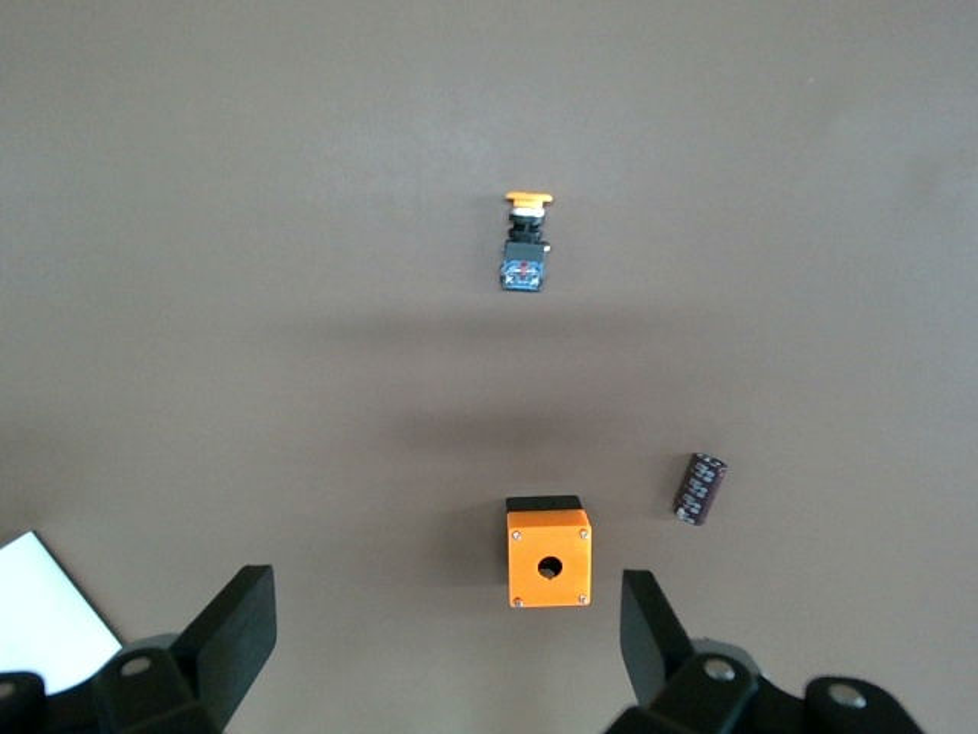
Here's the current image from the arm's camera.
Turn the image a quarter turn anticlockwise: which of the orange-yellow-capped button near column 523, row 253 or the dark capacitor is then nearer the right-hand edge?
The dark capacitor
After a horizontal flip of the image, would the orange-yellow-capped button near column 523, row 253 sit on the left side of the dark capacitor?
No
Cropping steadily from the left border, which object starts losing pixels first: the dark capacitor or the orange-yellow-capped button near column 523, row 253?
The orange-yellow-capped button
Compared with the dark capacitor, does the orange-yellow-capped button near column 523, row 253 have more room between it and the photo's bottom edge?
Yes
